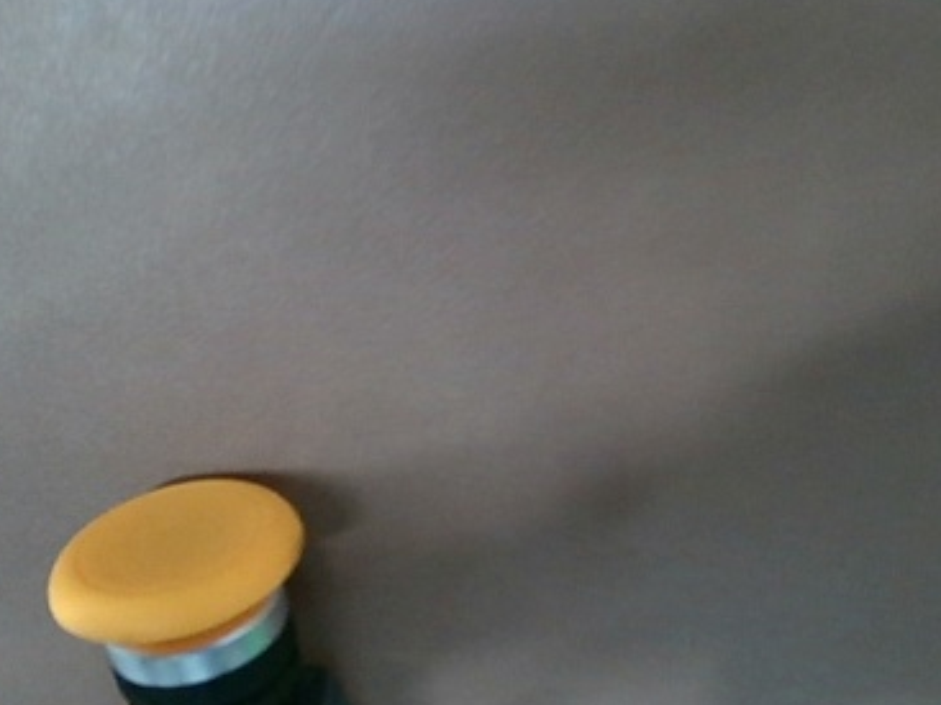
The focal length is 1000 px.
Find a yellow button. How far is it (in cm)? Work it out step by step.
Location: (183, 560)
Edge pixels: (58, 617), (296, 516)
Apparent size = sqrt((296 - 58)**2 + (617 - 516)**2) = 259 px
Actual size ~ 3.8 cm
Depth = focal length * actual size / apparent size = 1000 * 3.8 / 259 = 14.7 cm
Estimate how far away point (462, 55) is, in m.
0.14
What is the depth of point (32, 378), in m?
0.17
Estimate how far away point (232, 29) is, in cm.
14.0
